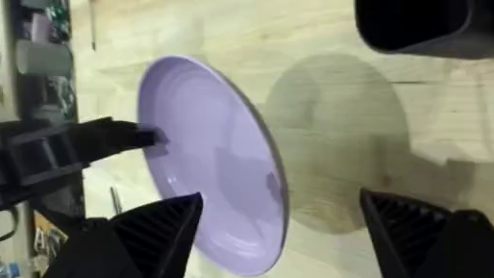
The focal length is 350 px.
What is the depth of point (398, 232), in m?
0.152
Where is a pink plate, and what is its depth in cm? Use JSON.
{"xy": [212, 159], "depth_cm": 27.9}
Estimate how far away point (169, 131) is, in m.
0.301
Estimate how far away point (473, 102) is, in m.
0.257
